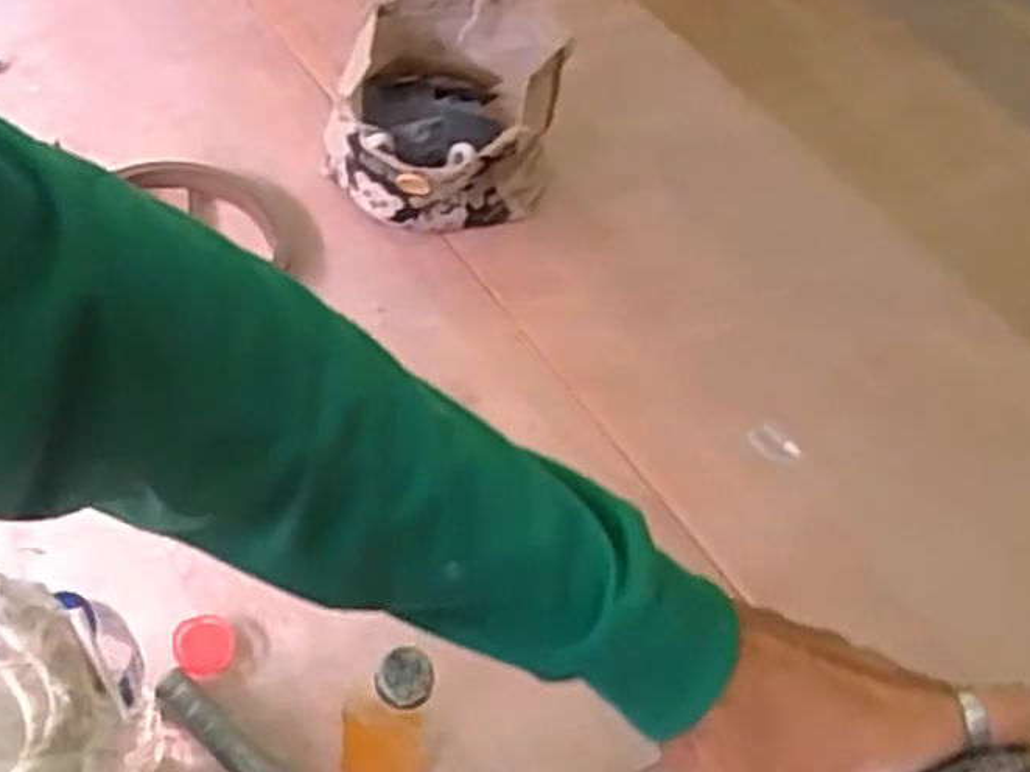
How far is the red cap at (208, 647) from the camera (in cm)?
75.3
